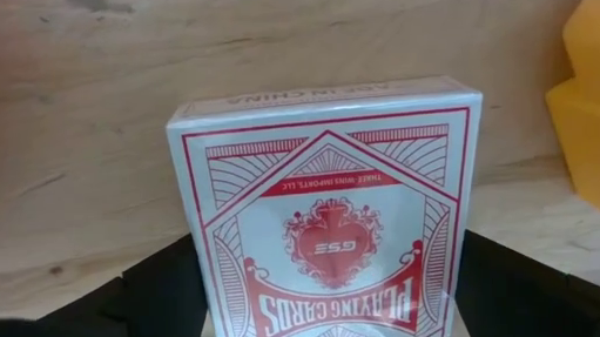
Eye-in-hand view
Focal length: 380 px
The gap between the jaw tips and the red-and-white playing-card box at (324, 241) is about 0.9in.
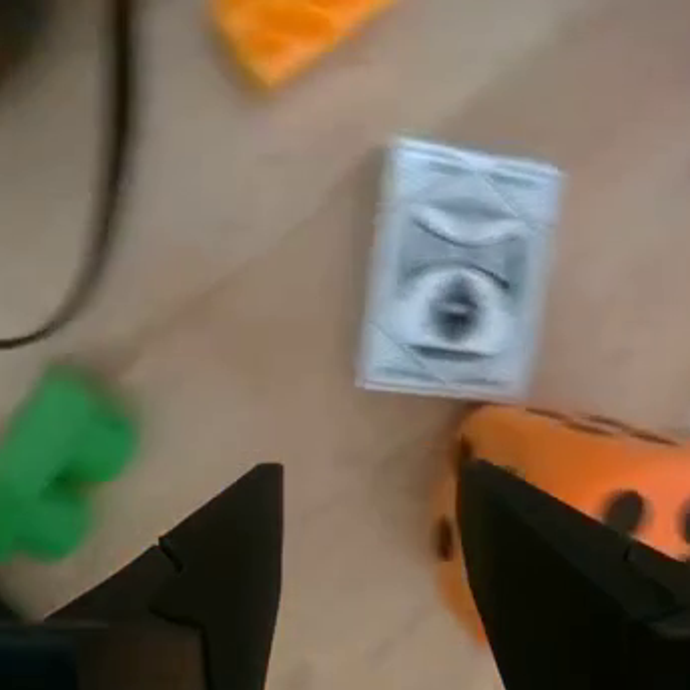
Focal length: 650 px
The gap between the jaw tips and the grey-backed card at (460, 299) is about 5.4in.
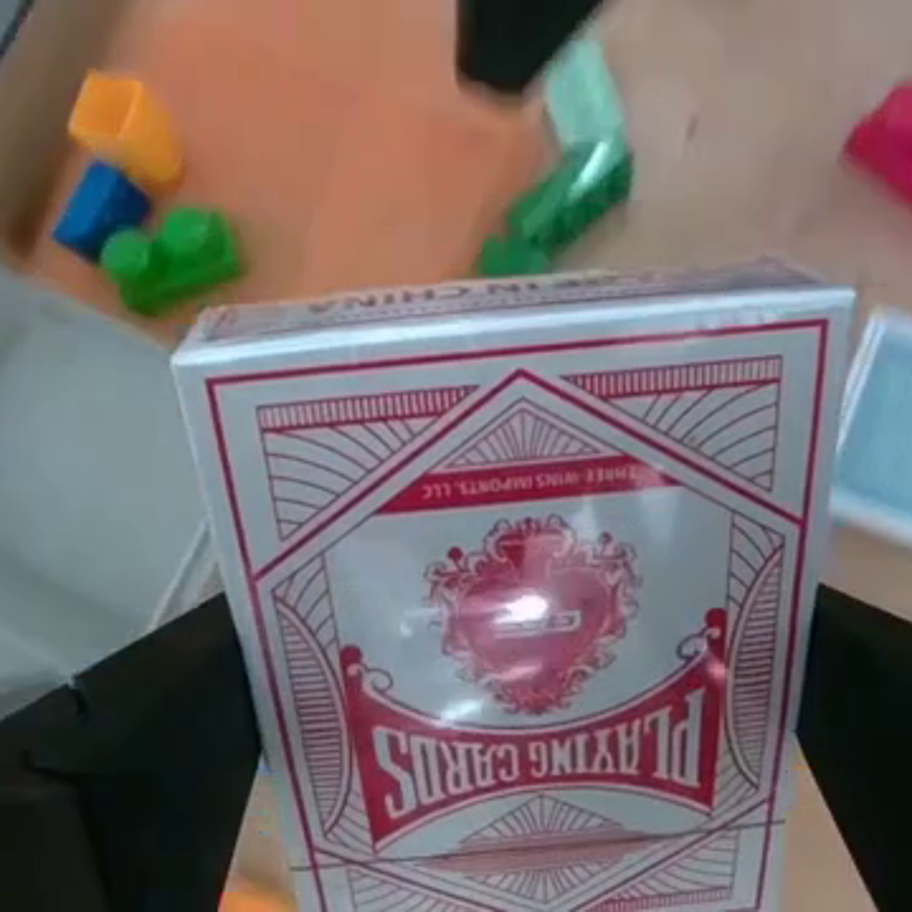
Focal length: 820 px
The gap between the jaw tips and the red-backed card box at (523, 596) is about 0.8in.
